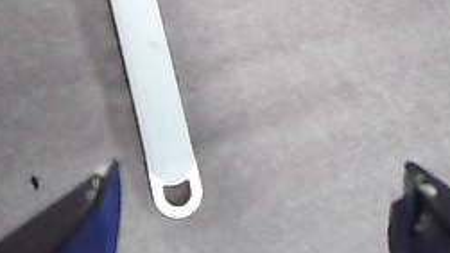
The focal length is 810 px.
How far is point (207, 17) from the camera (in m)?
0.36
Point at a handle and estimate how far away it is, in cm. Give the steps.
Location: (169, 157)
Opposite edges: (117, 32), (163, 21)
Size in the image = sqrt((163 - 117)^2 + (32 - 21)^2) = 47 px
Actual size ≈ 1.9 cm
Distance from the camera = focal length * actual size / size in the image = 810 * 1.9 / 47 = 32.7 cm
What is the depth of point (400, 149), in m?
0.36
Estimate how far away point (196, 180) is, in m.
0.32
